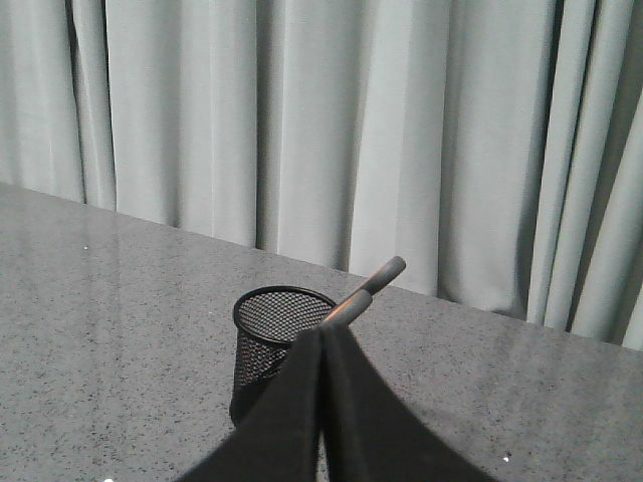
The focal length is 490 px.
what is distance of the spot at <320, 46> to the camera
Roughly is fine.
Depth: 63 cm.
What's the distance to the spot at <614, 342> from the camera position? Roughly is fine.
63 cm, roughly.
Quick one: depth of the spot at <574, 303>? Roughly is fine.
Maybe 64 cm.
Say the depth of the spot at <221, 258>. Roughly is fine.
Maybe 71 cm.
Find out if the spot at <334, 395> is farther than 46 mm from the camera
yes
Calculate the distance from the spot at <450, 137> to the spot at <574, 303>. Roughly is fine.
About 27 cm, straight-line.
